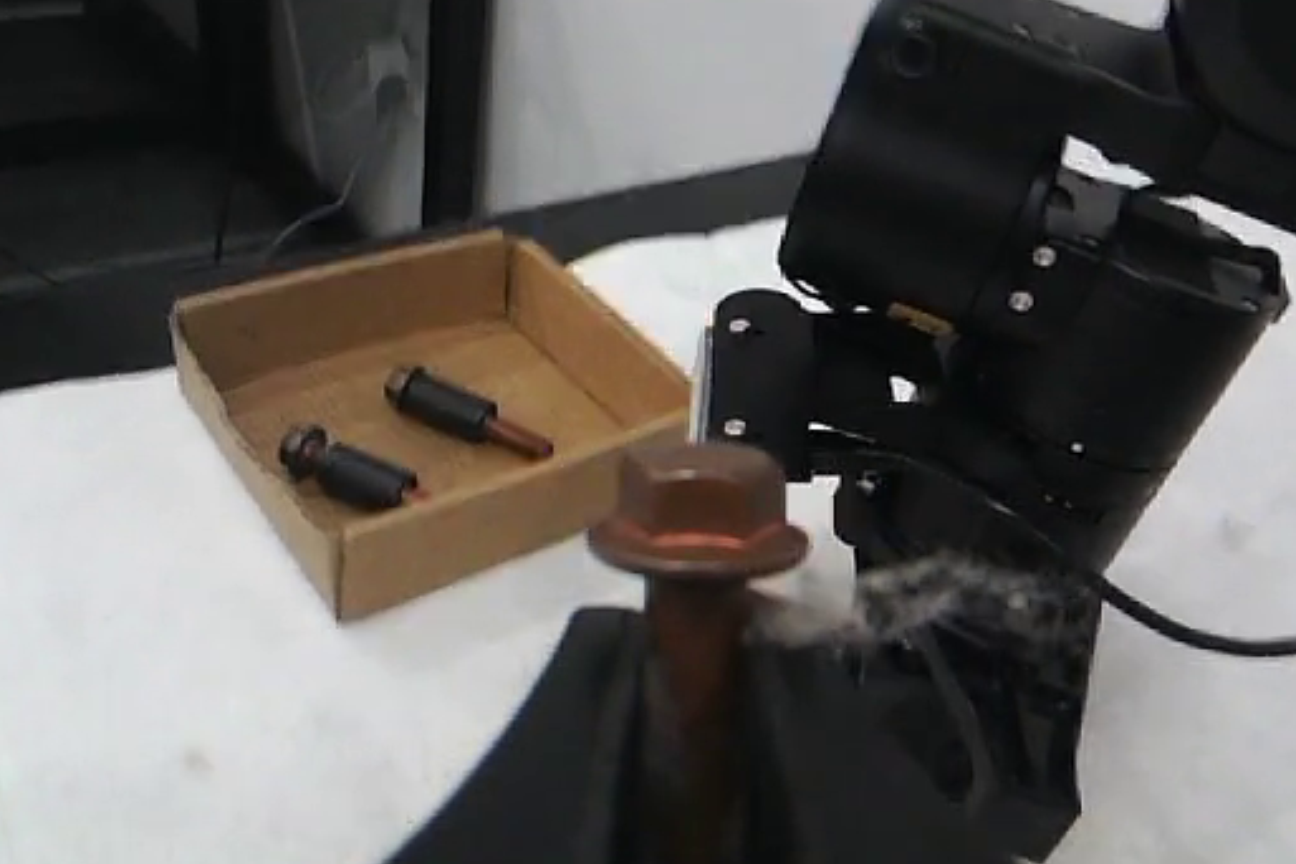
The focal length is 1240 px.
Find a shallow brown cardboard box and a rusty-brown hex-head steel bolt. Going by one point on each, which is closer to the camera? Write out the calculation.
Shallow brown cardboard box: pixel (491, 529), depth ~ 43.7 cm
Rusty-brown hex-head steel bolt: pixel (690, 534), depth ~ 10.6 cm
Comparison: 10.6 < 43.7
Answer: rusty-brown hex-head steel bolt
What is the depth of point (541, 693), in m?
0.097
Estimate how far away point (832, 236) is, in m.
0.287
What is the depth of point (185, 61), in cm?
230.3
